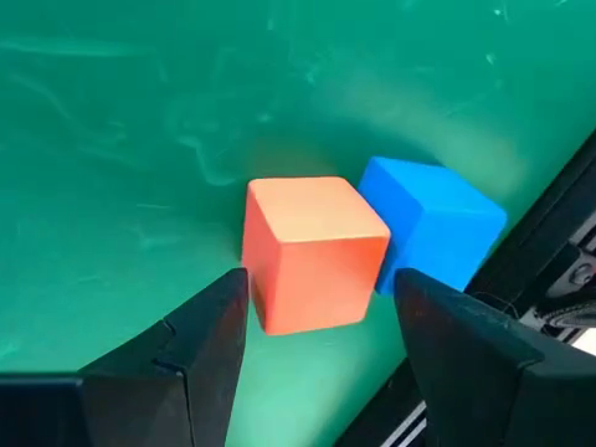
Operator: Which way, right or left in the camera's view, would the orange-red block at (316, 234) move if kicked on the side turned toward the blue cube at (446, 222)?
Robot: left
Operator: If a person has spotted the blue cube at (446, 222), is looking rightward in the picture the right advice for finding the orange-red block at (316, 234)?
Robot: no
